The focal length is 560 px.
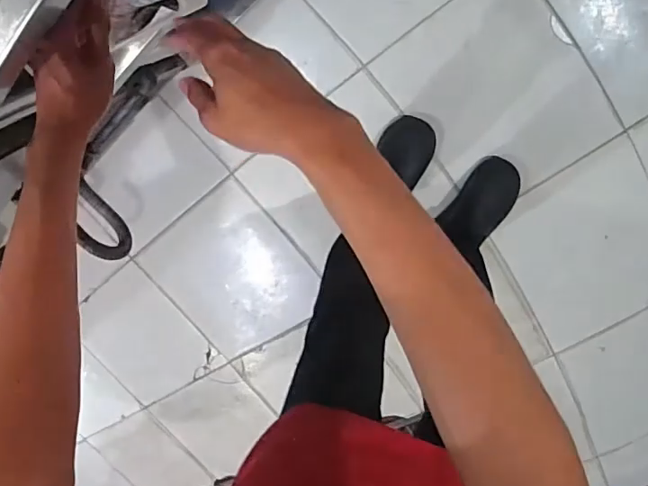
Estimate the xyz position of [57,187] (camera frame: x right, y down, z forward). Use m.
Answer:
(-0.194, -0.046, 0.378)

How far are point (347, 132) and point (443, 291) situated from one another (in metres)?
0.111

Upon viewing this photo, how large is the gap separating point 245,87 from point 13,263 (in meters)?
0.204

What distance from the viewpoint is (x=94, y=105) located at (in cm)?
40.7

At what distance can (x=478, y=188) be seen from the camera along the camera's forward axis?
3.524 feet

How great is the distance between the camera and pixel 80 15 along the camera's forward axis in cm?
40.4

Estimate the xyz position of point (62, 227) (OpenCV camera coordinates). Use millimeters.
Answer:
(-188, -15, 373)

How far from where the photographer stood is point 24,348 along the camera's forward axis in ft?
1.050

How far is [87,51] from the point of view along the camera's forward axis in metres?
0.403

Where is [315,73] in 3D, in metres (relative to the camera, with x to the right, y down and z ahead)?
(0.000, -0.346, 1.111)

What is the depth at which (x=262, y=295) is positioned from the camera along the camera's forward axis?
1.424 m

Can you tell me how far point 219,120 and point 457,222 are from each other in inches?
28.98

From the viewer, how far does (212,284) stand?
1415mm

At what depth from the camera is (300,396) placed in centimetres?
74.0

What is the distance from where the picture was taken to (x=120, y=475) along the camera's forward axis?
6.143 ft

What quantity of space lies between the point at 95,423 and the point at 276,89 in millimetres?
1755
